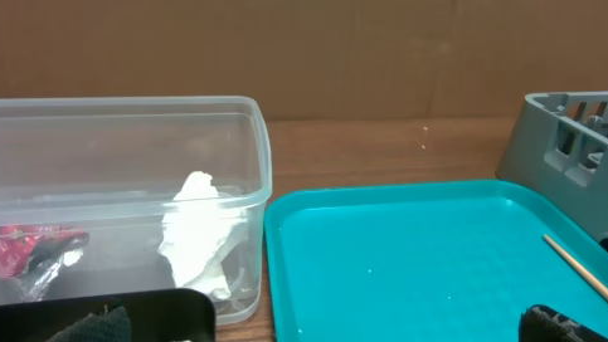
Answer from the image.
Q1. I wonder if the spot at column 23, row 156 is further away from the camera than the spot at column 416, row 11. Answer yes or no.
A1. No

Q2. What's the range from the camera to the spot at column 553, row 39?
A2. 61.6 cm

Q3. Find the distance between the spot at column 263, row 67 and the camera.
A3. 58.3 cm

